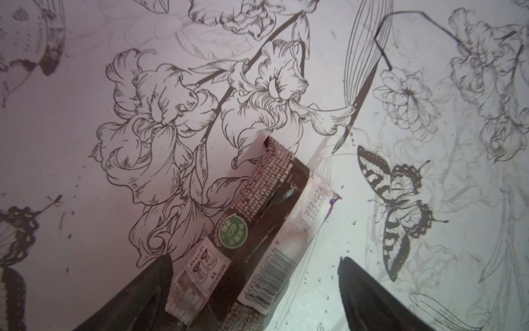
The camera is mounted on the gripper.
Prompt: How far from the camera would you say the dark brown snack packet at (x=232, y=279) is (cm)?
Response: 9.9 cm.

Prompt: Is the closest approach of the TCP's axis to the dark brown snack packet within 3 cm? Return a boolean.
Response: True

